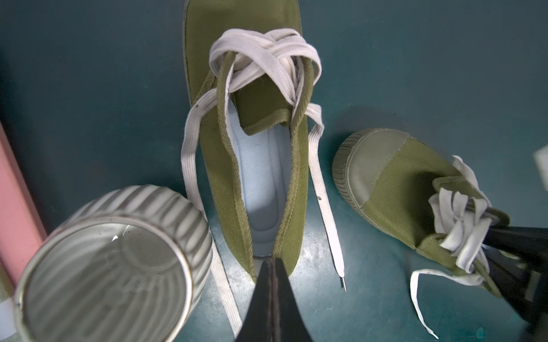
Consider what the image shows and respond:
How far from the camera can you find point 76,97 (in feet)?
0.509

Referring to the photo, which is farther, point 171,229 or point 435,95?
point 435,95

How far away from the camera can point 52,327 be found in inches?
4.36

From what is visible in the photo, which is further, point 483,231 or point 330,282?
point 330,282

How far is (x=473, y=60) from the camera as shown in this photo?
257mm

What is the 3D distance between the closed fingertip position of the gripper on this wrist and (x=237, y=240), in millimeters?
50

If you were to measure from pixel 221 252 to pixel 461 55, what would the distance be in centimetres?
37.5

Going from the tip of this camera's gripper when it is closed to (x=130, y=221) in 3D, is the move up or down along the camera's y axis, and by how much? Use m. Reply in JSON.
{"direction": "up", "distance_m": 0.022}

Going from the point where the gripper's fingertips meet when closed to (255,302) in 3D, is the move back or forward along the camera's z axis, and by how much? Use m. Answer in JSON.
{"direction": "back", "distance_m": 0.027}

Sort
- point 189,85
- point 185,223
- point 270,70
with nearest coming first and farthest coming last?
point 270,70
point 185,223
point 189,85

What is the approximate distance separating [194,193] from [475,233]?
23.7cm

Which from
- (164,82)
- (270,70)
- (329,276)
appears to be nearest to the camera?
(270,70)

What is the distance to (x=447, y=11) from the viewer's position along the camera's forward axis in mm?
239

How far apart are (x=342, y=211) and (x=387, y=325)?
164mm

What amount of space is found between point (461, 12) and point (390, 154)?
0.228 m

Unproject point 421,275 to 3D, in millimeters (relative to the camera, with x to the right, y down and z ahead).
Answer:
(205, 139, 260)

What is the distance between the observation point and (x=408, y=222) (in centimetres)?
18.6

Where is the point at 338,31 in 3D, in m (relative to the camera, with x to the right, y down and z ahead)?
(0.073, -0.135, 0.206)

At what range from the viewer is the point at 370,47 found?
216 millimetres

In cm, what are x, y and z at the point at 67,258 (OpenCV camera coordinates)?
(-12.9, 5.5, 12.1)

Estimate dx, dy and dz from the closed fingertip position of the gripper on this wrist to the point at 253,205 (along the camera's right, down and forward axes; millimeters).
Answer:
(-17, -16, 81)

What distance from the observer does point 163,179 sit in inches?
6.88

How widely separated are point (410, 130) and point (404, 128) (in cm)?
1.0

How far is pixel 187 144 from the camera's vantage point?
151 millimetres

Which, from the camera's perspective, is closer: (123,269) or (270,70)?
(270,70)

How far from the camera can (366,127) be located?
0.222 meters

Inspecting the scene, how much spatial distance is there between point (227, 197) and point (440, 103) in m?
0.292
